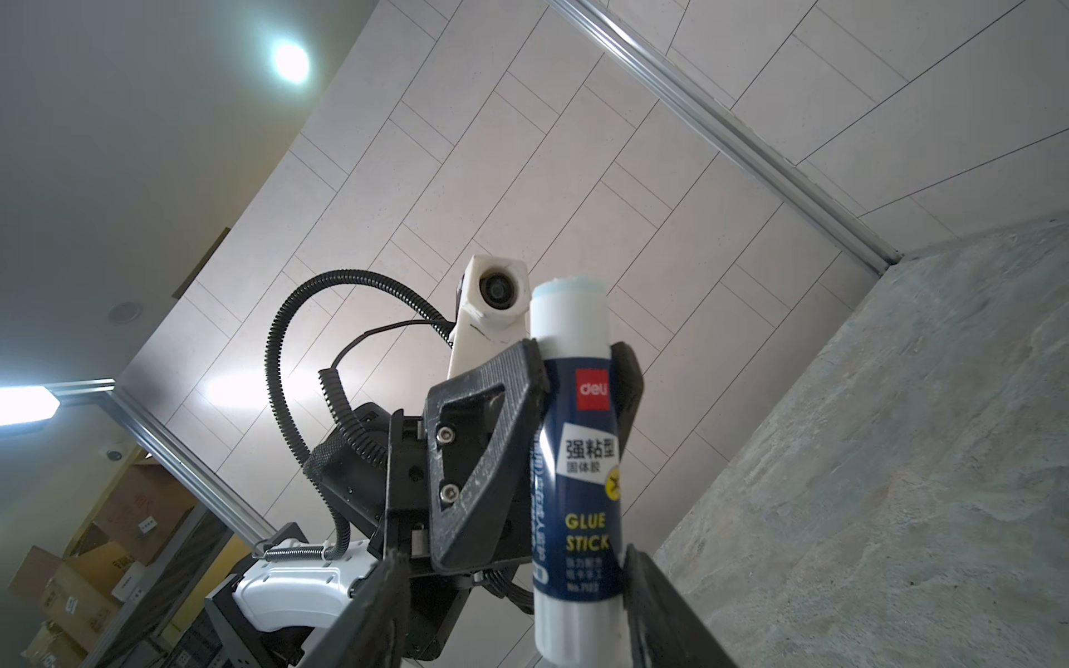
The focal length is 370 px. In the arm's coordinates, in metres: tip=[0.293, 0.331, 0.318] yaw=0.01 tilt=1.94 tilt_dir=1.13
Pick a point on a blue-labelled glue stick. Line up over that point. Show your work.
Blue-labelled glue stick: at (577, 536)
Where the gripper would land: (538, 602)
Error right in the picture ≈ 0.018 m
Error up in the picture ≈ -0.007 m, after correcting for the viewing angle (in raw pixels, the point is above the landing spot)
Picture right, in the arm's axes = (cos(yaw), sin(yaw)) = (cos(0.01), sin(0.01)) = (1.000, 0.010)
Picture up, in the arm's axes = (-sin(yaw), cos(yaw)) = (-0.010, 1.000)
Move = error right * picture right + error up * picture up = 0.018 * (1.000, 0.010) + (-0.007) * (-0.010, 1.000) = (0.018, -0.007) m
Target = tip + move = (0.293, 0.331) + (0.018, -0.007) = (0.311, 0.324) m
Distance to move = sqrt(0.018^2 + (-0.007)^2) = 0.019 m
Lined up before the move (within 0.02 m)? 0.019 < 0.02, so yes
